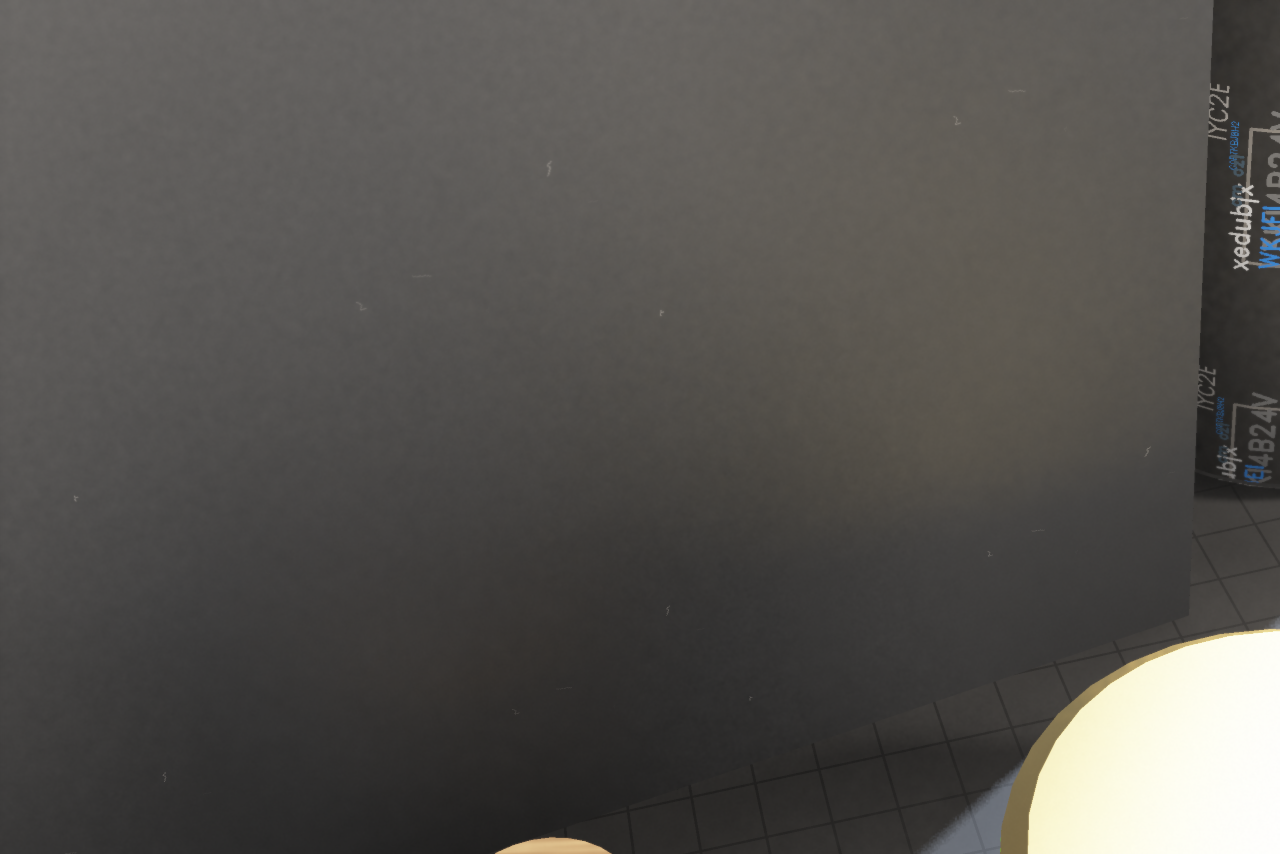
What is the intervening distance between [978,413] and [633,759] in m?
0.084

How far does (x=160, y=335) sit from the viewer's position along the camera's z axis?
20.0 centimetres

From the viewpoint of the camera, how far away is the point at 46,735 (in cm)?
23.5

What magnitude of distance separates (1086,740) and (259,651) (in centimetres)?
12.2

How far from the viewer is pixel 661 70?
0.642 ft

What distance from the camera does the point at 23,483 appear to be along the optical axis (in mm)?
208

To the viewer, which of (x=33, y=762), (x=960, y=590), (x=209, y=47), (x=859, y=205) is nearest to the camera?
(x=209, y=47)

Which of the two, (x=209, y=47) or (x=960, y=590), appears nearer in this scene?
(x=209, y=47)

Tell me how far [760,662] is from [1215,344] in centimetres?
10.2

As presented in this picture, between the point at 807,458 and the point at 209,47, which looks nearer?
the point at 209,47

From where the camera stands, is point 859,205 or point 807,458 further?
point 807,458

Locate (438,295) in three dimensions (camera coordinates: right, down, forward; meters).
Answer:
(-0.026, -0.017, 0.207)

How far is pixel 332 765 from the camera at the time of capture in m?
0.254

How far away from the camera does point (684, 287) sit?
216 mm

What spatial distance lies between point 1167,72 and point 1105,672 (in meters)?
0.113

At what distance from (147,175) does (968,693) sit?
6.68 inches

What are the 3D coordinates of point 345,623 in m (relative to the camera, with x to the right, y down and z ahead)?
(-0.044, 0.029, 0.236)

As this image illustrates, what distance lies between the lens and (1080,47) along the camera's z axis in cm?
20.9

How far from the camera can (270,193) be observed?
19.2 cm

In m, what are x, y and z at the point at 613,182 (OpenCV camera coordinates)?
(-0.003, -0.031, 0.203)

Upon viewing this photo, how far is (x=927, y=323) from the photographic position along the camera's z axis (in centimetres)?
23.0

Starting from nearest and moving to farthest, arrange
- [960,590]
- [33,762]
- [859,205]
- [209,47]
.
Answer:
[209,47]
[859,205]
[33,762]
[960,590]

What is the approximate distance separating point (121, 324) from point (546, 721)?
0.330 feet
